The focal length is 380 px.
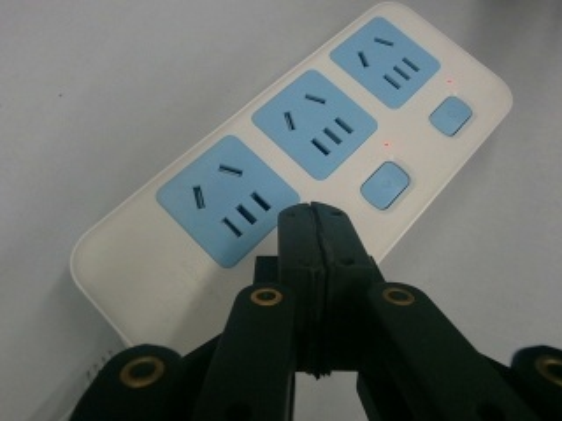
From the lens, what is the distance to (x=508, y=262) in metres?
0.16

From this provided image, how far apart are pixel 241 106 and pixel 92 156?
0.07m

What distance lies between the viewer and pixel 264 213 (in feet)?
0.40

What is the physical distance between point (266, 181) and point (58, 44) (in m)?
0.12

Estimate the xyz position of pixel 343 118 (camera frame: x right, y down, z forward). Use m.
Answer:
(0.022, -0.033, 0.137)

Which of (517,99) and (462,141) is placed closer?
(462,141)

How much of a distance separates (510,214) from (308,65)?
0.354 feet

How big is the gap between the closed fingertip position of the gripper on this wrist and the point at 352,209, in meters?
0.02

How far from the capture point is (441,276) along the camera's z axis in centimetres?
15.3

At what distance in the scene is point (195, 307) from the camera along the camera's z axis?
0.11m

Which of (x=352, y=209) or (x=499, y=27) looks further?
(x=499, y=27)

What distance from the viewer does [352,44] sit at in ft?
0.49

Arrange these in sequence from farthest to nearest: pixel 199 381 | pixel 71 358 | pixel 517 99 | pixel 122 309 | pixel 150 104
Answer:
pixel 517 99, pixel 150 104, pixel 71 358, pixel 122 309, pixel 199 381

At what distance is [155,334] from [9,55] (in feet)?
0.47

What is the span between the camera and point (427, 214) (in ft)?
0.53

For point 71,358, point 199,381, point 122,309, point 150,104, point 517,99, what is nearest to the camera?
point 199,381

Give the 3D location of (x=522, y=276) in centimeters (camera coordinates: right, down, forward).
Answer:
(9.9, 2.7, 15.7)

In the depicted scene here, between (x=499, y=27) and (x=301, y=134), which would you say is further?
(x=499, y=27)

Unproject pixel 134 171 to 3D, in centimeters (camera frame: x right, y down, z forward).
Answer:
(-5.9, -1.6, 15.2)

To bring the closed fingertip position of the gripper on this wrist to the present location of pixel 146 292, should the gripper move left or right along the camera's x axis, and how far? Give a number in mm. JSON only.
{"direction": "left", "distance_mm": 46}

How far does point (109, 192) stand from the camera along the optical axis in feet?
0.48

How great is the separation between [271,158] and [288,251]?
0.05 metres

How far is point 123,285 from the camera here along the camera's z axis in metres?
0.11

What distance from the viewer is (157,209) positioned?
0.12 m

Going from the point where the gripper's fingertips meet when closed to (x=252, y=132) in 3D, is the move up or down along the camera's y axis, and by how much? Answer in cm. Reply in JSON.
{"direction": "up", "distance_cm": 3.4}

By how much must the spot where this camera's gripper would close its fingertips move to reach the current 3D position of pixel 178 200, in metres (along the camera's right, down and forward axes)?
(-0.040, -0.011, 0.005)

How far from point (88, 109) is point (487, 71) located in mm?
165
